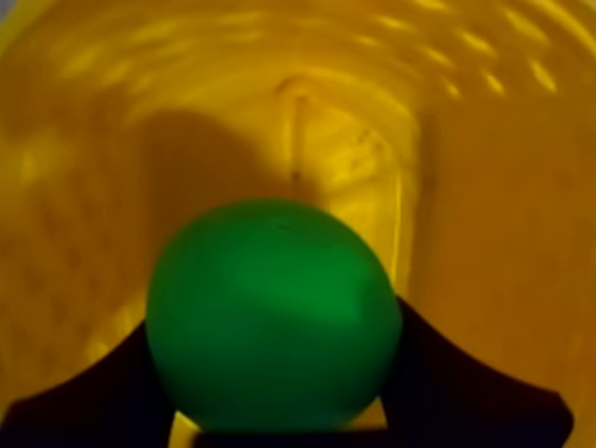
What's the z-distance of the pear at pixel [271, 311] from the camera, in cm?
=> approximately 9.6 centimeters
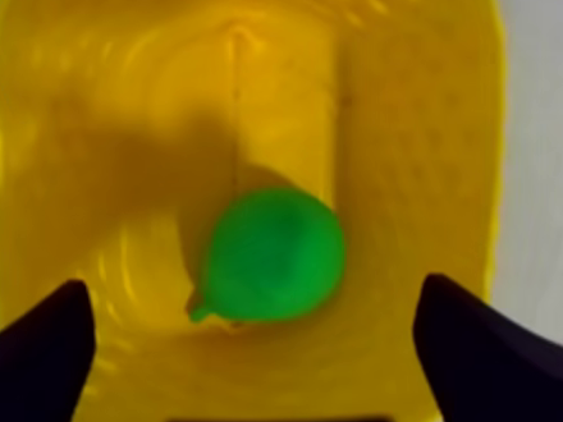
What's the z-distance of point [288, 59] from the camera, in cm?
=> approximately 26.2 centimeters
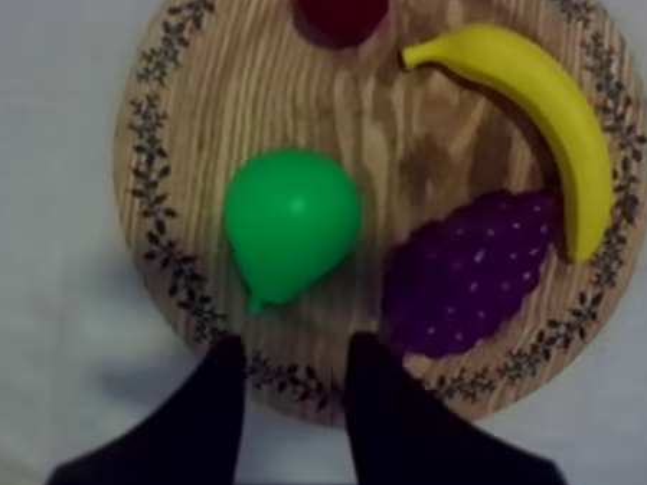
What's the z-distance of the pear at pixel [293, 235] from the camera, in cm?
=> approximately 26.5 centimeters
